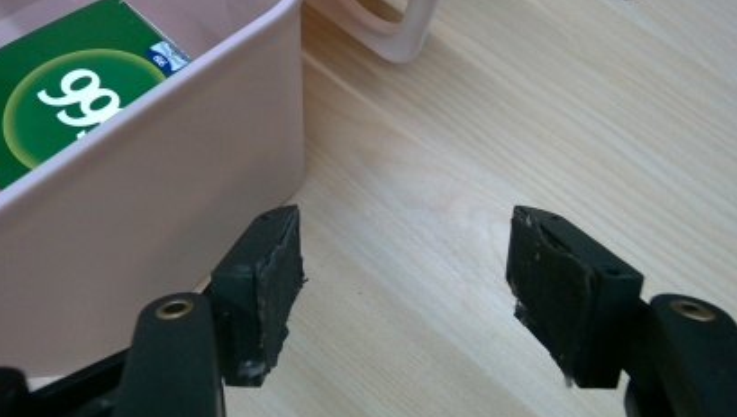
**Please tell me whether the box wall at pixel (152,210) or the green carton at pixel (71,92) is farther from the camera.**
green carton

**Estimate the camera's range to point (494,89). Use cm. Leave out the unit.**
26.2

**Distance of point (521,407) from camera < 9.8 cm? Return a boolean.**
False

